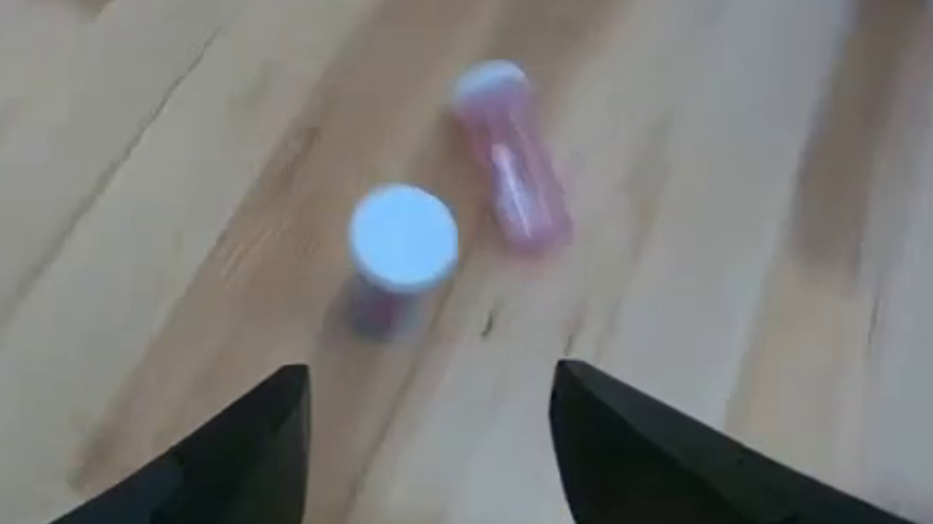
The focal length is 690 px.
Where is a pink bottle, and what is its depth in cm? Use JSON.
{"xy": [514, 177], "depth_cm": 23.6}
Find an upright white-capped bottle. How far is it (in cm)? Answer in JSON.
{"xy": [401, 242], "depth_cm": 16.8}
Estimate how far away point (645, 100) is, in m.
0.260
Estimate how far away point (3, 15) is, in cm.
25.7
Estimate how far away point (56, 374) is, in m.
0.212
